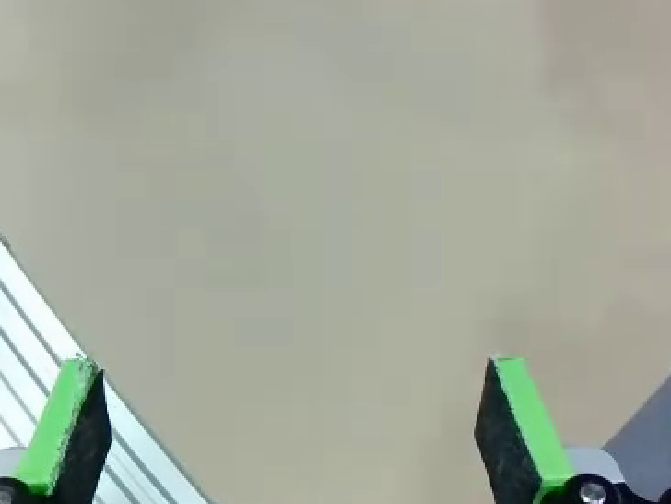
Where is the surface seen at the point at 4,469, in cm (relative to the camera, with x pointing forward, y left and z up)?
(10.3, 5.7, -3.9)

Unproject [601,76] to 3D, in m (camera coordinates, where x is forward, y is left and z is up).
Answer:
(0.509, -0.223, 0.140)

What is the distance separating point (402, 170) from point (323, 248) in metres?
0.083

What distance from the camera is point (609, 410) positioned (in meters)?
0.492

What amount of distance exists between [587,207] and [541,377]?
13.6cm

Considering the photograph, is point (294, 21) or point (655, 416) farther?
point (655, 416)

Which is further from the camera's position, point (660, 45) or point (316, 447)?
point (660, 45)

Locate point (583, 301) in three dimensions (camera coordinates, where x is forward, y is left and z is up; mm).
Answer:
(497, -194, -40)

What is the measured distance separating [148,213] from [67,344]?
8.64 inches

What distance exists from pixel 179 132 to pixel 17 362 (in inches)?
12.37

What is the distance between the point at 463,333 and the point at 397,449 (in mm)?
99

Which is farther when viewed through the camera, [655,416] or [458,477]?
[655,416]

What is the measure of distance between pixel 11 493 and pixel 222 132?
0.419m

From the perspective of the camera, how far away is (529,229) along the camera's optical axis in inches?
19.59

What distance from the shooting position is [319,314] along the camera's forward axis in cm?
48.6

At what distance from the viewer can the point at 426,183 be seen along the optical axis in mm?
496

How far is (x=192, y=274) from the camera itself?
19.01 inches

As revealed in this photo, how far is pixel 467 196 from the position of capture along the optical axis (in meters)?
0.497

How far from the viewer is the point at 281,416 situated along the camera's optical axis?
479mm

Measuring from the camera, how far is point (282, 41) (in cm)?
49.8

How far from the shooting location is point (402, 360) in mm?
487

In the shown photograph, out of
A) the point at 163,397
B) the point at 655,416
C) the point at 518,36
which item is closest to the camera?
the point at 163,397

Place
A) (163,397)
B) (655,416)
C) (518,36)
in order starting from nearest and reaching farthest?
(163,397) < (518,36) < (655,416)
